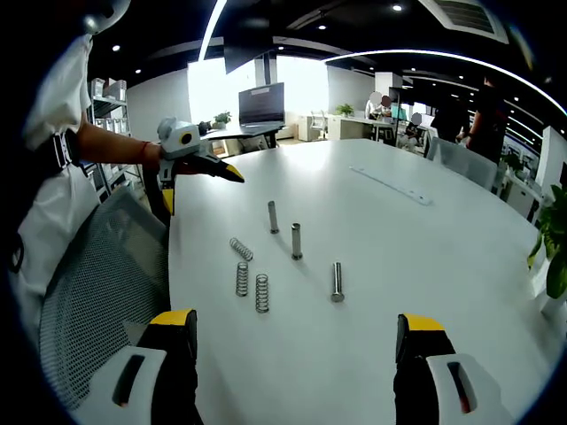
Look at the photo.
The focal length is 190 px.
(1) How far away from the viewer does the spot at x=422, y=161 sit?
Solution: About 74.4 cm from the camera.
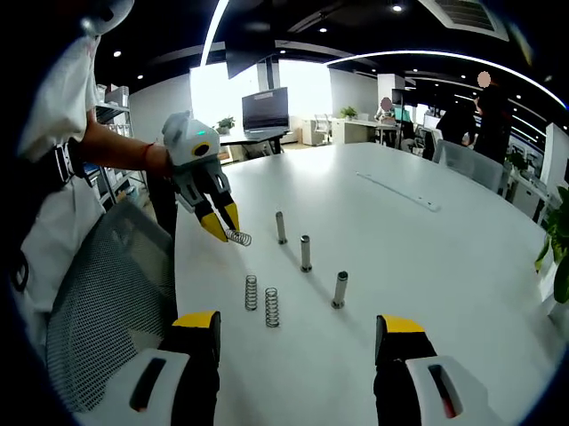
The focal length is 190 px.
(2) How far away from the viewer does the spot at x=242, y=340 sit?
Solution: About 18.6 cm from the camera.
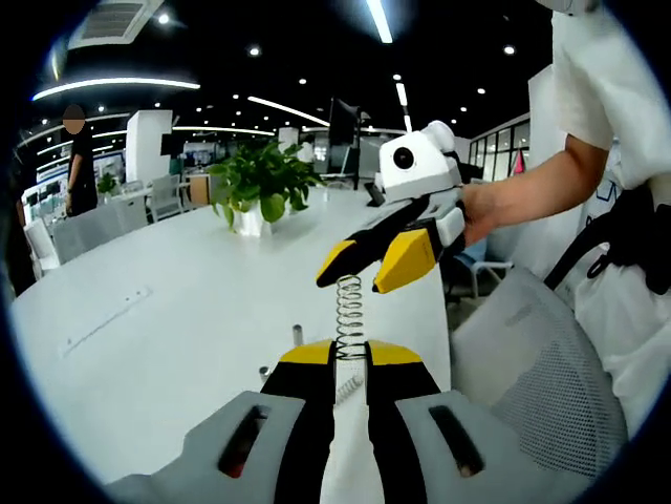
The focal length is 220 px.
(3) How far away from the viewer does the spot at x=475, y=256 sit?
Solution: About 107.8 cm from the camera.
